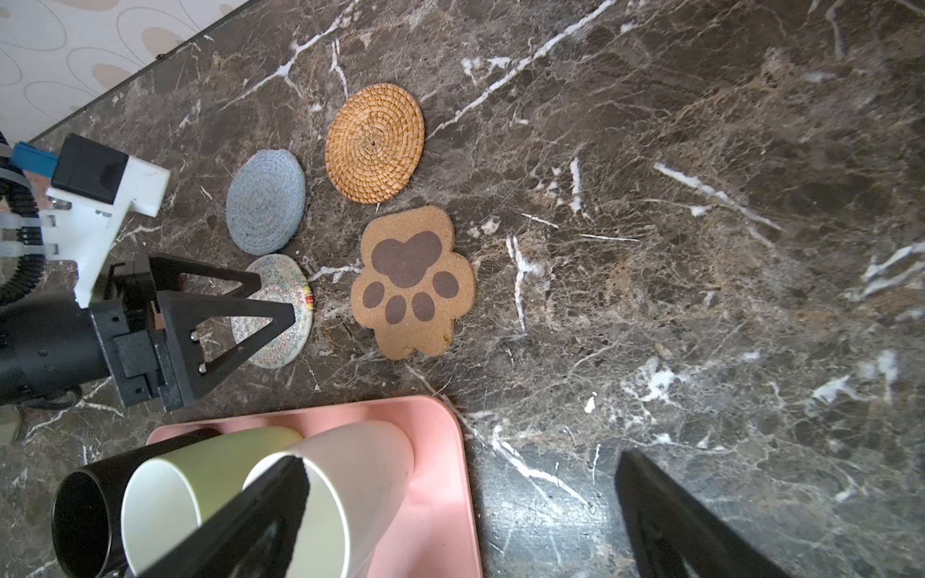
Tell me the distance from the viewpoint to the blue-grey coaster seen at (265, 205). Answer in mm.

340

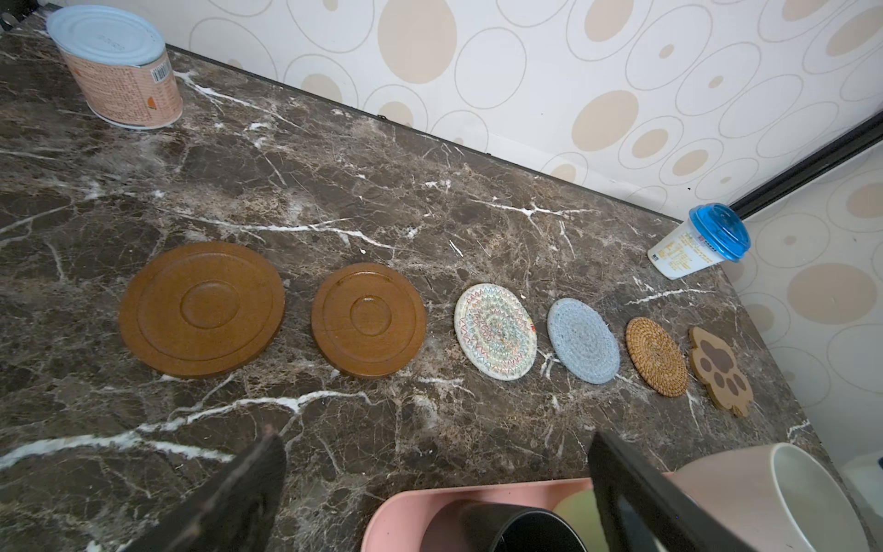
Tell me the distance from the viewpoint to the blue-grey woven coaster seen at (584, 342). Answer in mm.

391

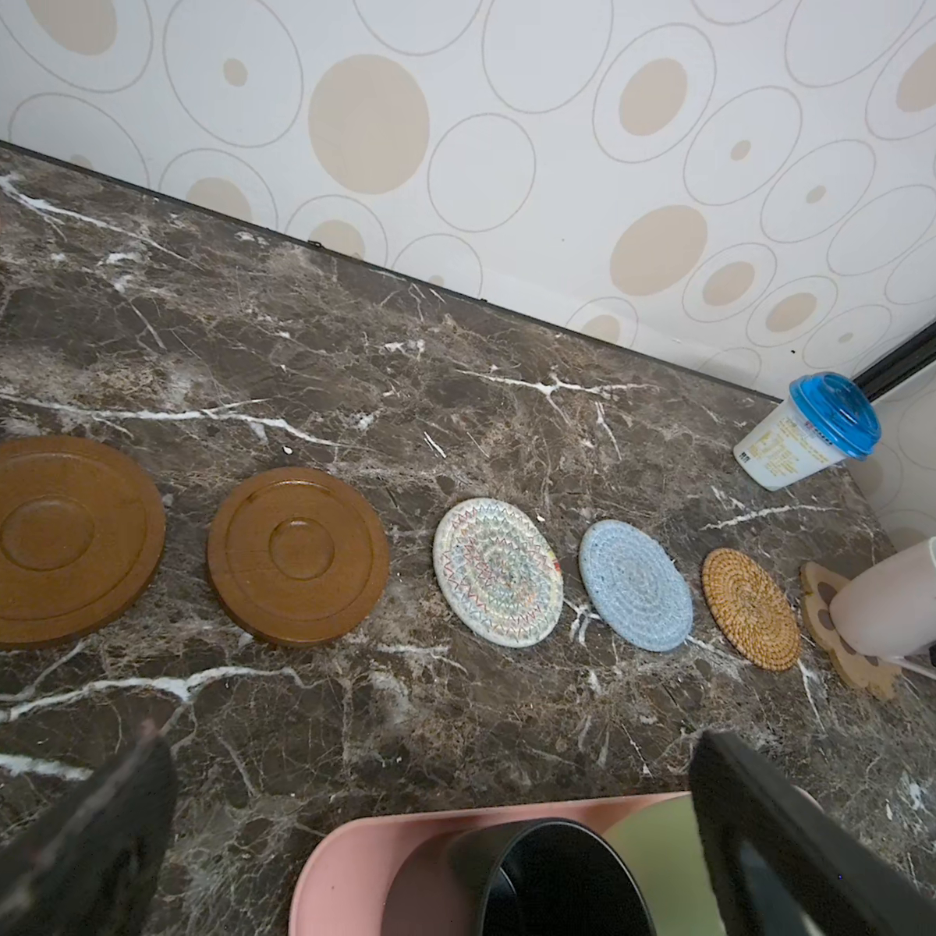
Tell me the distance from the viewpoint to the wooden disc seen at (37, 528). Answer in mm.

269

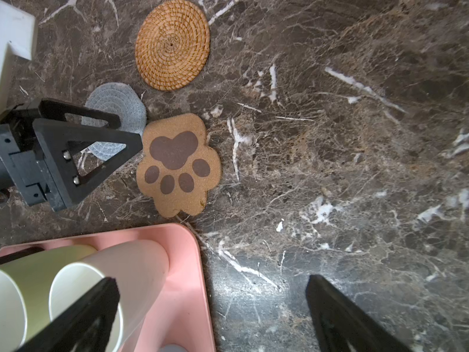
Tell me the distance from the viewpoint to the tan rattan coaster seen at (172, 38). Answer in mm.

254

